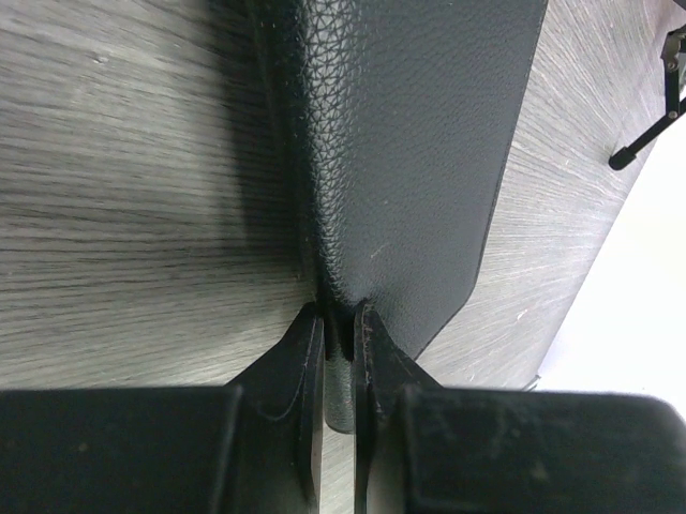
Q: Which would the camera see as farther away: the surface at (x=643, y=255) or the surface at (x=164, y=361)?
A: The surface at (x=643, y=255)
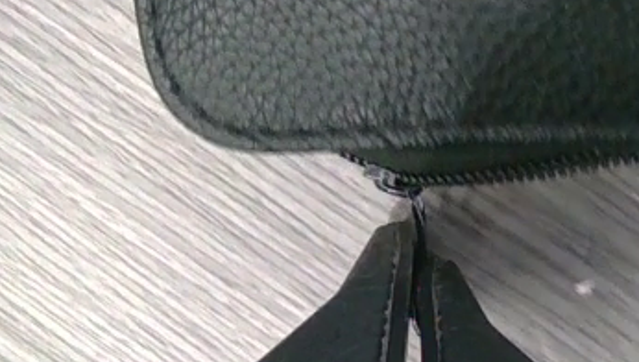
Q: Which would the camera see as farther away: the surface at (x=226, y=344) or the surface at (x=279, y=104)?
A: The surface at (x=226, y=344)
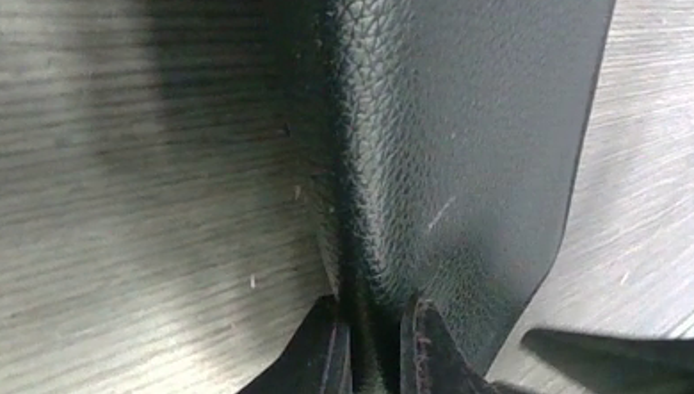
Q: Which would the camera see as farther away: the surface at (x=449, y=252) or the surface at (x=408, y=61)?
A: The surface at (x=449, y=252)
